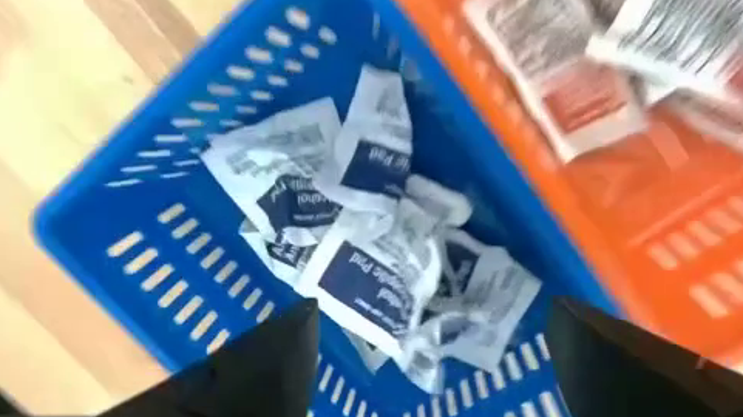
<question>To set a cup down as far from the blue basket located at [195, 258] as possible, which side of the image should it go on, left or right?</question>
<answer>Right.</answer>
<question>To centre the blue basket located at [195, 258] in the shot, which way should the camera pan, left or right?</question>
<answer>Left.</answer>
